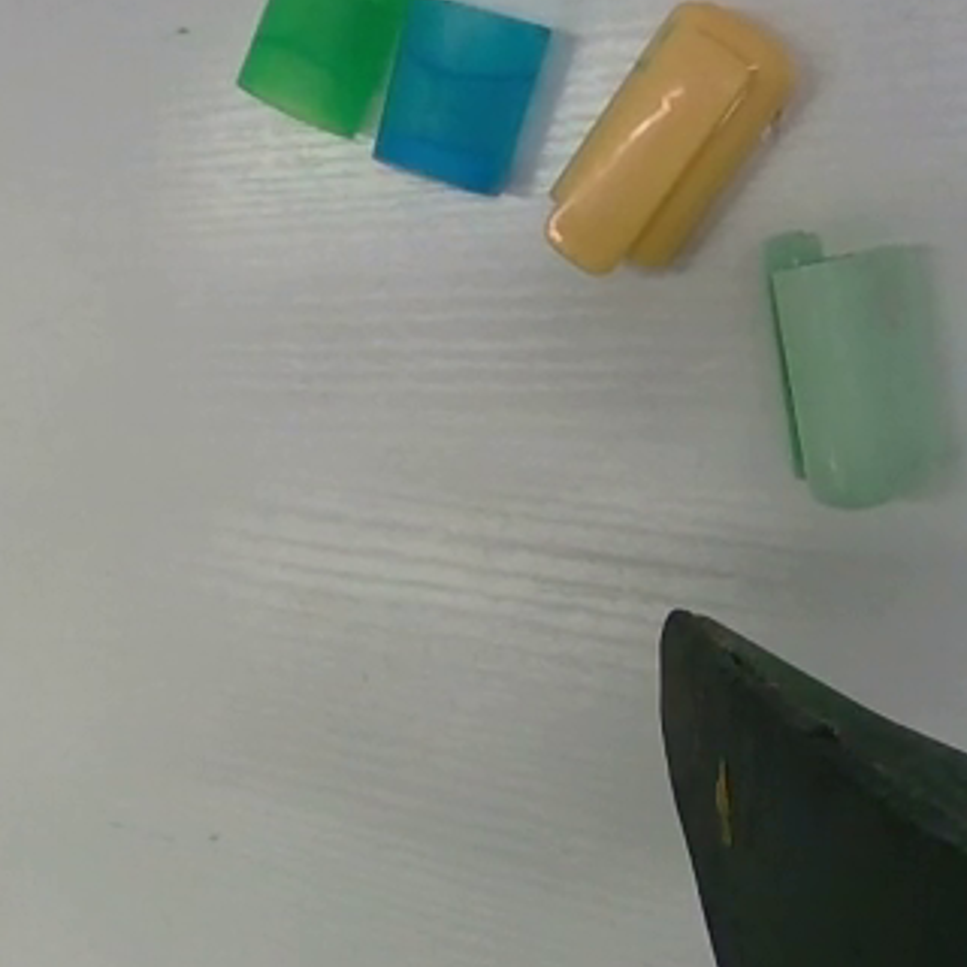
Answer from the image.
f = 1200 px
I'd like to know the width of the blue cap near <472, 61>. Approx. 2.5 cm.
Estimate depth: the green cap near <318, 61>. Approx. 22.0 cm.
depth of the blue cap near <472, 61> Approx. 20.6 cm.
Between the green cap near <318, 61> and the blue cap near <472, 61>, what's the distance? Approx. 3.1 cm.
